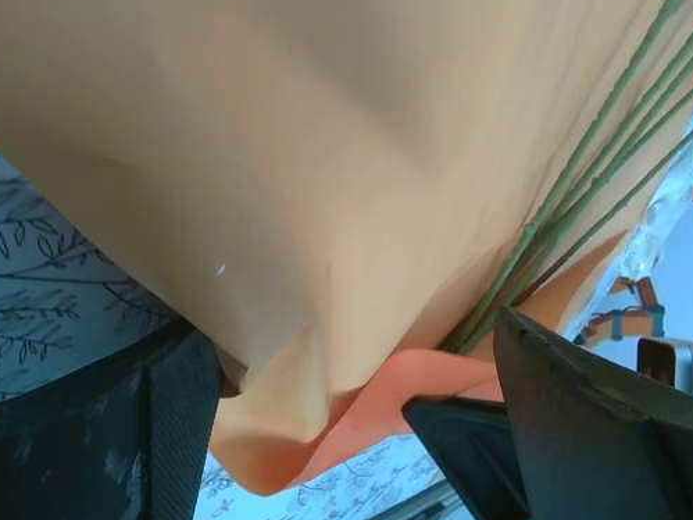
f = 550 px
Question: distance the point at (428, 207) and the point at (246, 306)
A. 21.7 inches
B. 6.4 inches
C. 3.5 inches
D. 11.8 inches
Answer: C.

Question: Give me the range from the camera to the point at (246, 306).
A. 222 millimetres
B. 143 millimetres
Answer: B.

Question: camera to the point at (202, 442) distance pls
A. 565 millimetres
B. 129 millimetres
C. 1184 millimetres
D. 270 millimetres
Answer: B.

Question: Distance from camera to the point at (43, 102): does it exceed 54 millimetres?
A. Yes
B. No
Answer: A.

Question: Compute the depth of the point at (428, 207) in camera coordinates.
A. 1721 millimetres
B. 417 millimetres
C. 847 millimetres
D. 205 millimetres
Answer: D.

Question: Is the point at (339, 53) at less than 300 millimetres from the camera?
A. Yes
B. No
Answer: A.

